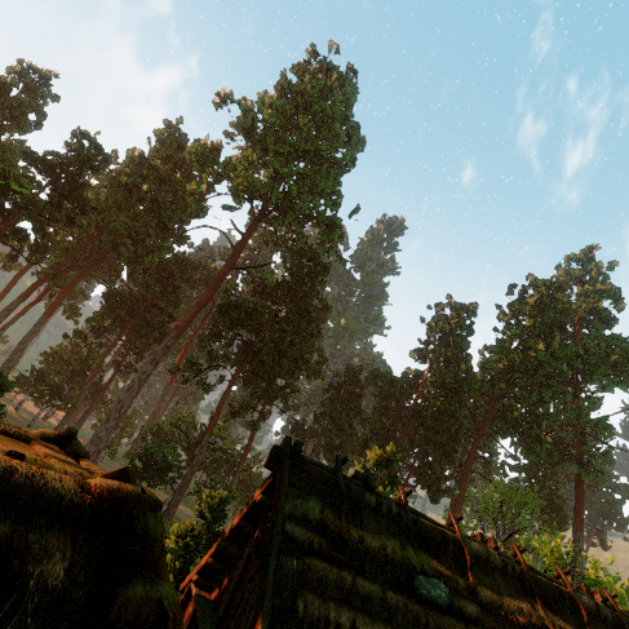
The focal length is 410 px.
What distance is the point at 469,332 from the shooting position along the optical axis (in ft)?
181

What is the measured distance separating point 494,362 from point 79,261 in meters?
55.6

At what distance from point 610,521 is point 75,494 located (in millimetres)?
86855

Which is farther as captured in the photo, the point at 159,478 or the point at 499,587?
the point at 159,478

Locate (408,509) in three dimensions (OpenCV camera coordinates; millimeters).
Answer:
(2361, 4859, 10056)

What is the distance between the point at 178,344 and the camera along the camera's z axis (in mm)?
65937

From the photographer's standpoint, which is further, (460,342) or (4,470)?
(460,342)

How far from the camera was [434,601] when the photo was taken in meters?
8.29

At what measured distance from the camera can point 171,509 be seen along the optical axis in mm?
33995

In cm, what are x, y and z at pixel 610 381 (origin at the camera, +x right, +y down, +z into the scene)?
(3817, 870, 5200)

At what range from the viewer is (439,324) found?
53.9m

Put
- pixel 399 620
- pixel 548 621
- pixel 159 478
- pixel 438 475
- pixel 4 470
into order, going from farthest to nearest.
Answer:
pixel 438 475
pixel 159 478
pixel 548 621
pixel 399 620
pixel 4 470

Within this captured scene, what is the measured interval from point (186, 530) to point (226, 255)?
179 feet

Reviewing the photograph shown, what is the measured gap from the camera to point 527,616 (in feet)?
30.9

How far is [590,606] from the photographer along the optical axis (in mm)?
10984

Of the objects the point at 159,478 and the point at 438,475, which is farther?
the point at 438,475

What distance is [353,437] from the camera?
4734cm

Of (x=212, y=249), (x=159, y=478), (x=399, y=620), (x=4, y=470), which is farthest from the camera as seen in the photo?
(x=212, y=249)

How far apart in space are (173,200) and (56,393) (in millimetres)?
25170

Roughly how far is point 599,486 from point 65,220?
79213 mm

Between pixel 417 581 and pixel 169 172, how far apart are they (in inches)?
1993

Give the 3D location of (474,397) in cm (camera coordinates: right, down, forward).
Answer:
(1985, 1026, 5019)

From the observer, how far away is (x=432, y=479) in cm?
4425
